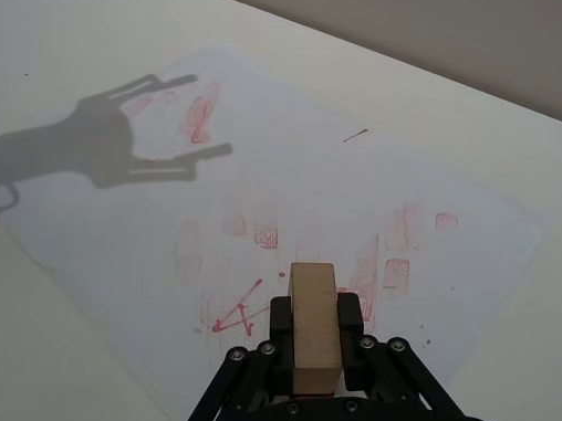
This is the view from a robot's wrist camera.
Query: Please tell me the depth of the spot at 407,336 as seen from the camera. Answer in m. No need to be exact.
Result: 0.21 m from the camera.
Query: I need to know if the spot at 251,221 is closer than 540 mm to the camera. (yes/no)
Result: Yes.
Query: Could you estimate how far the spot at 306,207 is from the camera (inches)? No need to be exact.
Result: Somewhere near 10 in.
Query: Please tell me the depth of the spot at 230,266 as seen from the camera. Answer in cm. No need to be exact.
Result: Depth: 23 cm.
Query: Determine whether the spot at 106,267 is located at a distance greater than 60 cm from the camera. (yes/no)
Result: No.
